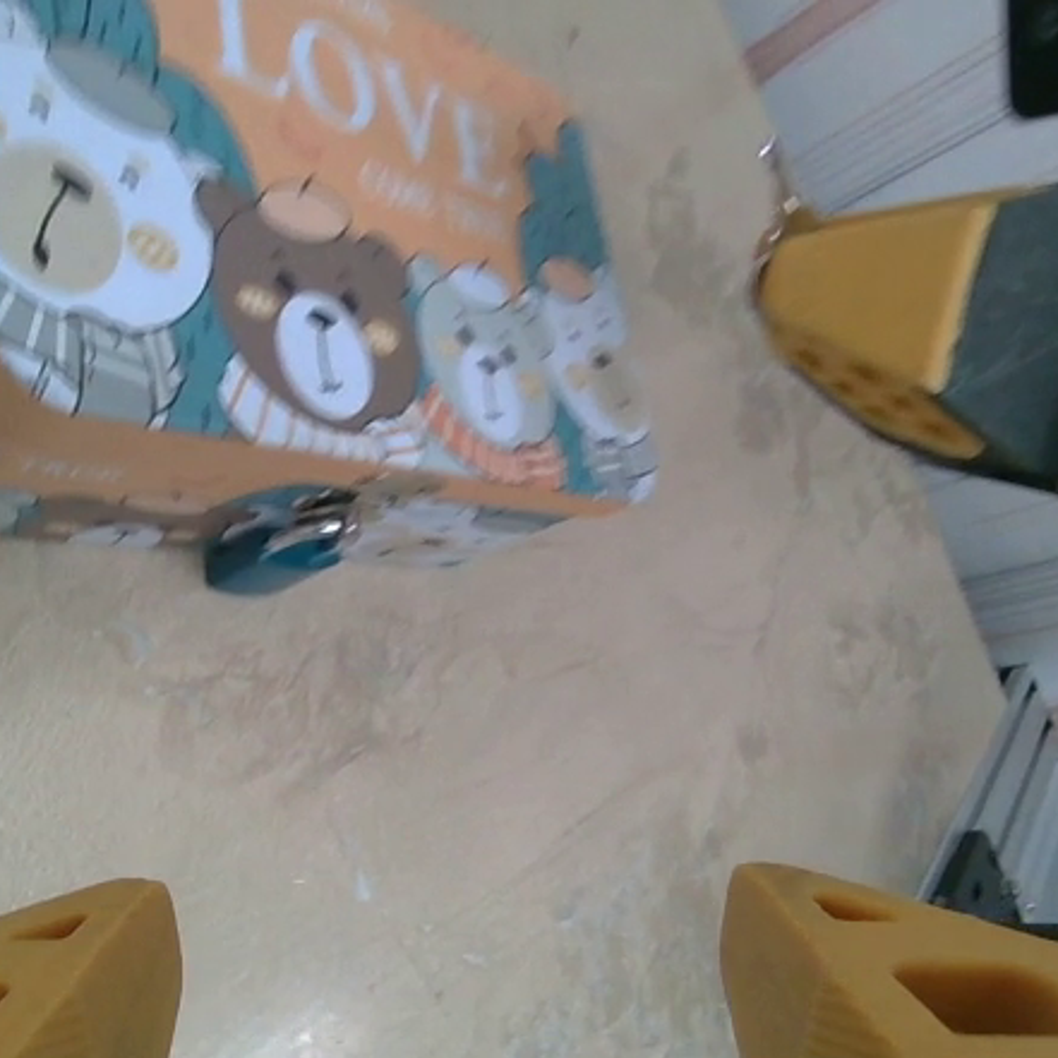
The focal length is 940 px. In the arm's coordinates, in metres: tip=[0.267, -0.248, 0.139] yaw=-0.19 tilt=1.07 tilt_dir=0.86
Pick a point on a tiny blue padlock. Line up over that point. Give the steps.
Tiny blue padlock: at (277, 540)
Where the gripper would land: (2, 946)
Gap right in the image: about 0.036 m
Gap up in the image: about 0.088 m
Image right, in the arm's axes = (cos(yaw), sin(yaw)) = (cos(-0.19), sin(-0.19)) = (0.982, -0.189)
Image up, in the arm's axes = (-sin(yaw), cos(yaw)) = (0.189, 0.982)
Move = gap right * image right + gap up * image up = 0.036 * (0.982, -0.189) + 0.088 * (0.189, 0.982) = (0.052, 0.080) m
Goal = tip + move = (0.267, -0.248) + (0.052, 0.080) = (0.319, -0.168) m
Distance to move = sqrt(0.052^2 + 0.080^2) = 0.095 m
Lined up before the move (within 0.02 m)? 0.095 >= 0.02, so no
